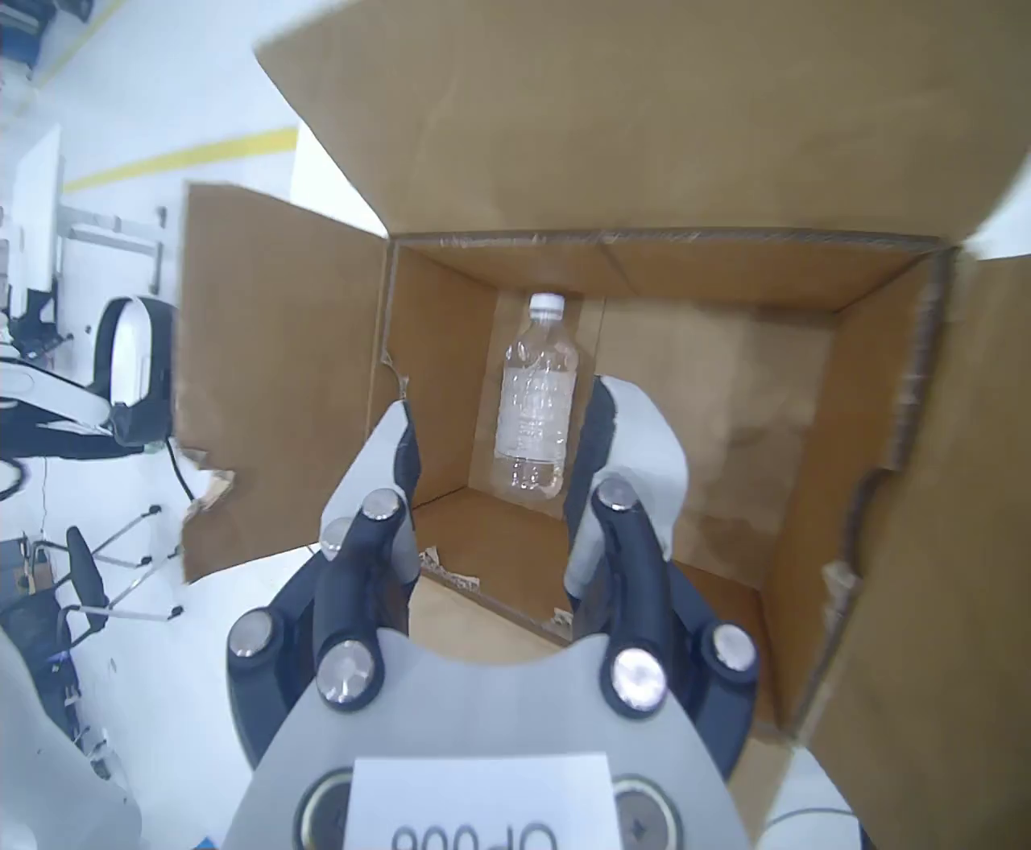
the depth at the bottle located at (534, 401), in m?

0.34 m

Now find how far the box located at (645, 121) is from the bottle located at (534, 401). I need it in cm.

23 cm

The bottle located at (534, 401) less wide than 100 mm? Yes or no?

yes

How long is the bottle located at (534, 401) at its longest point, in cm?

18 cm

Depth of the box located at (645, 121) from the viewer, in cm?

14 cm

